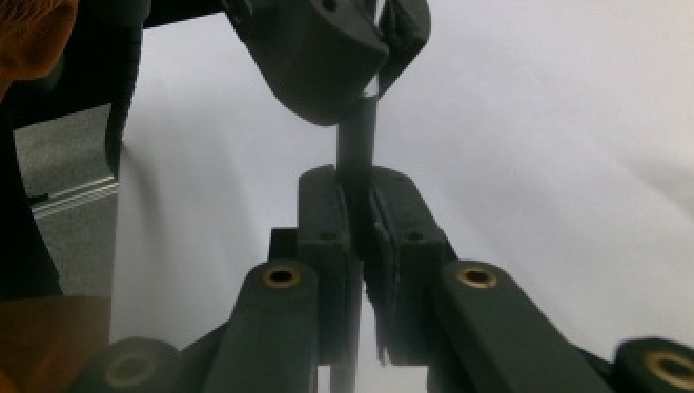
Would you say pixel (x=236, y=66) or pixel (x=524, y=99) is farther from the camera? Pixel (x=236, y=66)
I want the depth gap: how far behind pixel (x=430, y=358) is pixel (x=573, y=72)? Around 239 mm
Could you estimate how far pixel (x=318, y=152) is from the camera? Around 286 mm
